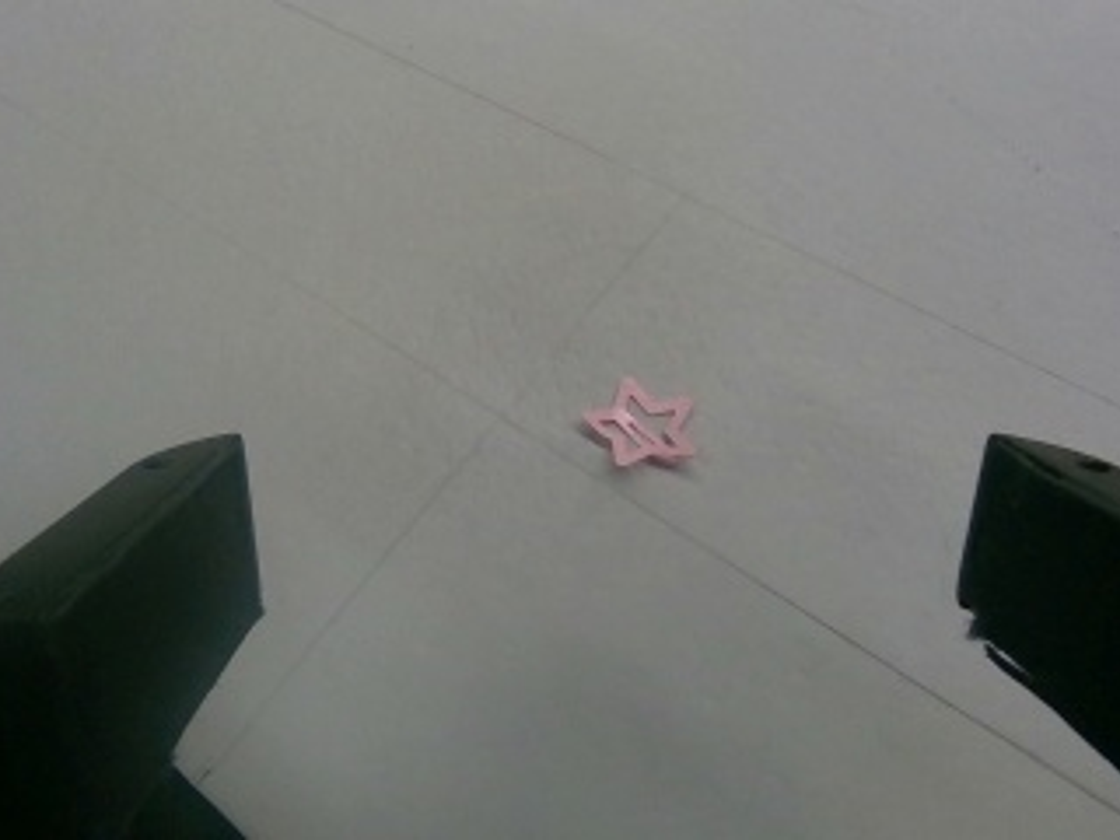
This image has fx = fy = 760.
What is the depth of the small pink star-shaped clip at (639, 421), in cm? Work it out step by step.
Physical size ~ 2.5 cm
Edge pixels: (586, 421), (684, 421)
Apparent size = 684 - 586 = 98 px
Distance = focal length * physical size / apparent size = 760 * 2.5 / 98 = 19.4 cm
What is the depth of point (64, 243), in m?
0.235
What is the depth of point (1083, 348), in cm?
20.5
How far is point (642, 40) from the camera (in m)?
0.266
